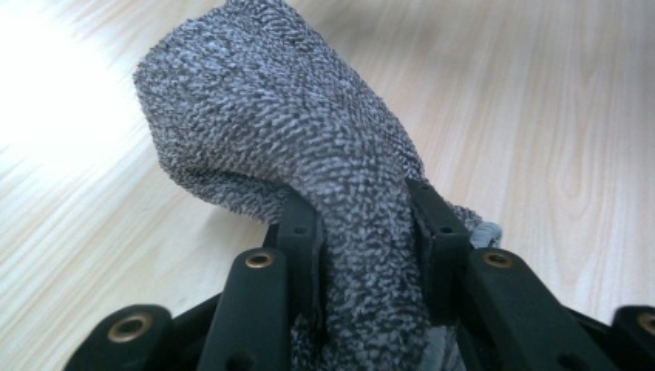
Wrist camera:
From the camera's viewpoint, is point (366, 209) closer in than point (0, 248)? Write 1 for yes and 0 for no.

1

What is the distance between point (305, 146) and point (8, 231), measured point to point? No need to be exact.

The actual distance between point (305, 146) and point (8, 231) is close to 7 in.

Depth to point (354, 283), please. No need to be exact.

From the viewpoint of this photo, point (354, 283) is 3 in away.

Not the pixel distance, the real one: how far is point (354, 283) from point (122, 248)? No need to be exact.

Measured in 3D, the distance from point (354, 283) to point (122, 248) is 5 in.

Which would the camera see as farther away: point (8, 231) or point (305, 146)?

Of the two, point (8, 231) and point (305, 146), the farther is point (8, 231).

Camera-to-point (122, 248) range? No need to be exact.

Measured from the camera, point (122, 248) is 6 in away.

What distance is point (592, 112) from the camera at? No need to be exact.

The z-distance from the camera to point (592, 112) is 9 in.

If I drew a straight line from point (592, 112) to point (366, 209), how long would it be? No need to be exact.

As the crow flies, point (592, 112) to point (366, 209) is 9 in.

